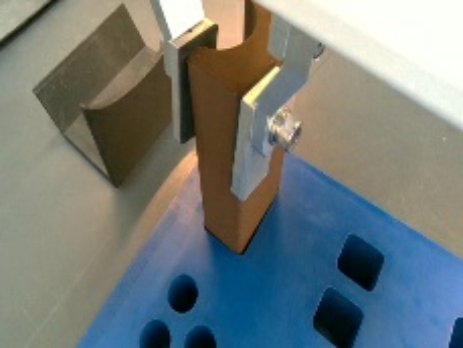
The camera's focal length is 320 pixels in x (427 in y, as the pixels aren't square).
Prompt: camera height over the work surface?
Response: It's 23 centimeters up.

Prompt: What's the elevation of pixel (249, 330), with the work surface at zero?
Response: Its height is 4 centimeters.

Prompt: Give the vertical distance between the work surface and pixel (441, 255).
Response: It's 4 centimeters up.

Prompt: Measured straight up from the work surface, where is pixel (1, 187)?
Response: It's 0 centimeters up.

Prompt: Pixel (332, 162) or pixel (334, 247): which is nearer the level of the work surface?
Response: Pixel (332, 162) is lower.

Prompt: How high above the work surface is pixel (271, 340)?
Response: It's 4 centimeters up.

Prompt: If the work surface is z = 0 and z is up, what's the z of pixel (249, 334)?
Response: It's 4 centimeters up.

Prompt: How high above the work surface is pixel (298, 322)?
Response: Its height is 4 centimeters.

